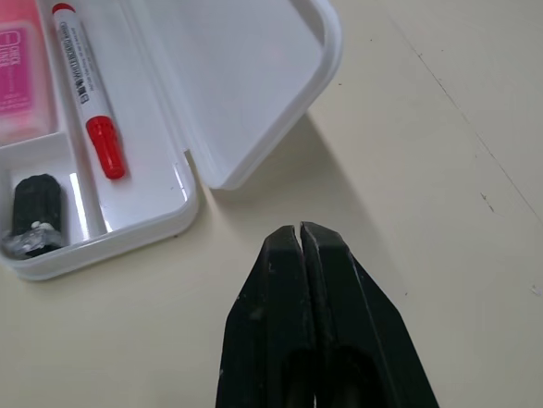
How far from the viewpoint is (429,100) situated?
0.760 ft

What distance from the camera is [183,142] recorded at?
0.587 feet

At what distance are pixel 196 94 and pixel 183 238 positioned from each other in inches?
2.73

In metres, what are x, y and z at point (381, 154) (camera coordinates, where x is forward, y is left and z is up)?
(0.206, -0.062, 0.028)

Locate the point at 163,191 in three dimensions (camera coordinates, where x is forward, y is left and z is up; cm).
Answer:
(17.5, 5.2, 0.6)

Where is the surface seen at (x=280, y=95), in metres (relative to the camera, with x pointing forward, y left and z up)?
(0.132, -0.003, 0.039)

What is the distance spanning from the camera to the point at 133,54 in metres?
0.21

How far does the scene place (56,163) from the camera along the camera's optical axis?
174mm

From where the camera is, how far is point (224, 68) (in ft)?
0.52

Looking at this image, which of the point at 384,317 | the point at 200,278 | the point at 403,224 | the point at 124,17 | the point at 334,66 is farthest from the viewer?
the point at 124,17

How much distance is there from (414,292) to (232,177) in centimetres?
10.1

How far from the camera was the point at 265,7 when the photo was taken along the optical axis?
138 millimetres

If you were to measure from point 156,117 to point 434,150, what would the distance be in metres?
0.16

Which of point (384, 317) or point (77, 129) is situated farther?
point (77, 129)

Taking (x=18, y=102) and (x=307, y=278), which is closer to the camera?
(x=307, y=278)

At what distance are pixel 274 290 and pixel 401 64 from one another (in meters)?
0.22

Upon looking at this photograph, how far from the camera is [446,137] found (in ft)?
0.72

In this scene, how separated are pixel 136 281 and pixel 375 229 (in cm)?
11.5

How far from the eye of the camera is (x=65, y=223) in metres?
0.16

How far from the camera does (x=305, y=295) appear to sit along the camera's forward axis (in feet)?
0.22

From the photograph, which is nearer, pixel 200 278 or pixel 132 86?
pixel 200 278

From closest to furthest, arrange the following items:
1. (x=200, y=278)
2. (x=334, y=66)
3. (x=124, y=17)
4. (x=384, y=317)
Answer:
1. (x=384, y=317)
2. (x=334, y=66)
3. (x=200, y=278)
4. (x=124, y=17)

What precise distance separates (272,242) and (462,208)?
0.15m
